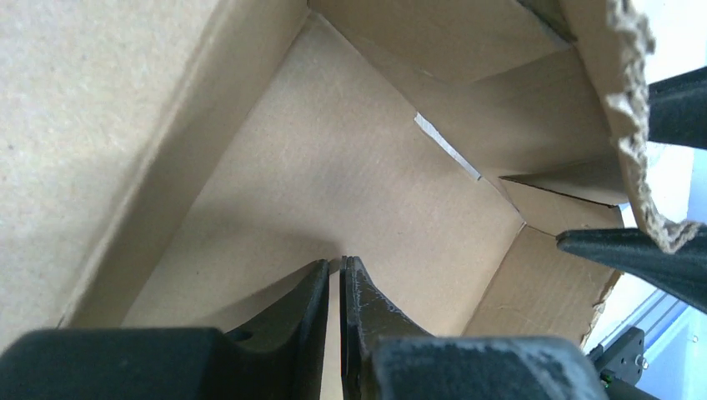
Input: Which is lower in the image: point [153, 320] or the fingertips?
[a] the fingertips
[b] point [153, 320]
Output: b
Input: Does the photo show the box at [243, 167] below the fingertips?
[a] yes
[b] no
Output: b
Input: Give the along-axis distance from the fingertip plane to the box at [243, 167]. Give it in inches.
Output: 0.6 inches.
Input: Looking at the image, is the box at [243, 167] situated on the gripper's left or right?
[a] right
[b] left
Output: b
